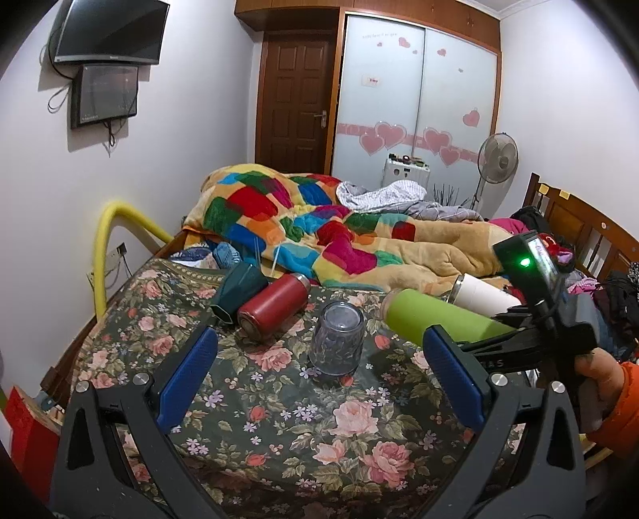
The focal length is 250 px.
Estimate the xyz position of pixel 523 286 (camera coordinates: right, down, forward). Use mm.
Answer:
(159, 23, 141)

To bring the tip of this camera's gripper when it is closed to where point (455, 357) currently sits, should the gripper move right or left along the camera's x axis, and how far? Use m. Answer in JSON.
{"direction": "right", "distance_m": 0.054}

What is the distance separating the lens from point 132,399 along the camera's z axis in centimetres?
5.3

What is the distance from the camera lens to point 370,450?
0.215 meters

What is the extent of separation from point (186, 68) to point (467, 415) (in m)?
2.024

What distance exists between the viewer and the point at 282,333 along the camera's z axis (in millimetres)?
362

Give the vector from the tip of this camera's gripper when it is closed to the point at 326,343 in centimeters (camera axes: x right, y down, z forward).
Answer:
(0.9, 6.9, 15.2)

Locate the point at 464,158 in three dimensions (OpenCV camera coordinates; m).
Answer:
(1.358, -0.925, 1.881)

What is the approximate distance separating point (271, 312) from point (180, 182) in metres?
1.646

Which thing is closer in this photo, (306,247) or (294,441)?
(294,441)

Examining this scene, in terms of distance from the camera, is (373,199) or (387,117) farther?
(387,117)

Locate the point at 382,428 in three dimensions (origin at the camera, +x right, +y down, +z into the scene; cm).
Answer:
(7.6, 20.9, 23.9)

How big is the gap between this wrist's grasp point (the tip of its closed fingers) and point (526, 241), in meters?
0.172

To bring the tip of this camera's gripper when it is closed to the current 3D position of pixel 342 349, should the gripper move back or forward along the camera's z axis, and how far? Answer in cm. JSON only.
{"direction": "forward", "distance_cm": 14.9}

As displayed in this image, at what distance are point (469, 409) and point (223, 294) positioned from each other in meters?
0.349

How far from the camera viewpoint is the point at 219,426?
0.742 feet

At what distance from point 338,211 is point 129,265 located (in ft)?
3.980

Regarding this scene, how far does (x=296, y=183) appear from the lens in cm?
105.4

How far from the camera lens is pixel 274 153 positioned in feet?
8.918

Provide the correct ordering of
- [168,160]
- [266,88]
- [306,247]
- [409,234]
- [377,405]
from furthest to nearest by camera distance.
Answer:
1. [266,88]
2. [168,160]
3. [409,234]
4. [306,247]
5. [377,405]

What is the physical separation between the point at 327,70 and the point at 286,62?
492mm

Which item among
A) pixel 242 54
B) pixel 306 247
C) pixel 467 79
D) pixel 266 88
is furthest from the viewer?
pixel 266 88

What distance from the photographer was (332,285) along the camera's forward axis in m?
0.609

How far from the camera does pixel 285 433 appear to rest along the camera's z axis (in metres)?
0.231

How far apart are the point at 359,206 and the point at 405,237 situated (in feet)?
0.867

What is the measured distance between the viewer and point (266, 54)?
206.4cm

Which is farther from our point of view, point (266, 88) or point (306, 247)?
point (266, 88)
